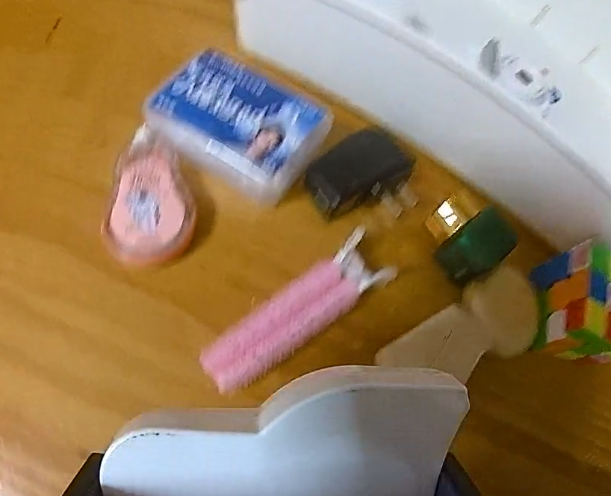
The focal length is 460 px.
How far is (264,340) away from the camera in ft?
0.666

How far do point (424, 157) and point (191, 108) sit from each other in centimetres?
14.4

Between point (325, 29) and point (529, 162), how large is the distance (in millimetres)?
130

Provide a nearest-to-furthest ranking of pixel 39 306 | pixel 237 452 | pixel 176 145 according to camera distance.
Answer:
1. pixel 237 452
2. pixel 39 306
3. pixel 176 145

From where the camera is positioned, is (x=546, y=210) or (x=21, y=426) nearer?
(x=21, y=426)

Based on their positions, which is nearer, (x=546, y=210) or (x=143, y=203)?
(x=143, y=203)

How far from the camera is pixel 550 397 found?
0.804 ft

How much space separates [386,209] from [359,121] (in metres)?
0.061

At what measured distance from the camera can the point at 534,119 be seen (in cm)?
20.3

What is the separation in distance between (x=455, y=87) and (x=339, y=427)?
0.191 metres

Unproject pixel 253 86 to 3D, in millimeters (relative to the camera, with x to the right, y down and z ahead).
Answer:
(-26, -88, 236)

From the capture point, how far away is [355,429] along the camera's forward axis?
0.299 ft

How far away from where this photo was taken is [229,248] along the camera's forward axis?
0.781 ft

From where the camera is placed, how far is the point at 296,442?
9.0 centimetres

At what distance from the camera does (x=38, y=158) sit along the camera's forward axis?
0.237 meters

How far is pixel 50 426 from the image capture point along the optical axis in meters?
0.189

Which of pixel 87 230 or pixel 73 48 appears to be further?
pixel 73 48

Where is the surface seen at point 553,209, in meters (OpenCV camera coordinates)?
(0.148, -0.029, 0.248)

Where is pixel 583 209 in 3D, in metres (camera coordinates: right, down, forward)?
(0.159, -0.030, 0.230)

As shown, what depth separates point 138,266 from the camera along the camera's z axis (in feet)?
0.739

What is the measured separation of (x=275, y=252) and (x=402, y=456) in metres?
0.160

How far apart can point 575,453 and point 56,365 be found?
0.312m

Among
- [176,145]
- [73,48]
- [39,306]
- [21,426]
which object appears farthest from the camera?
[73,48]
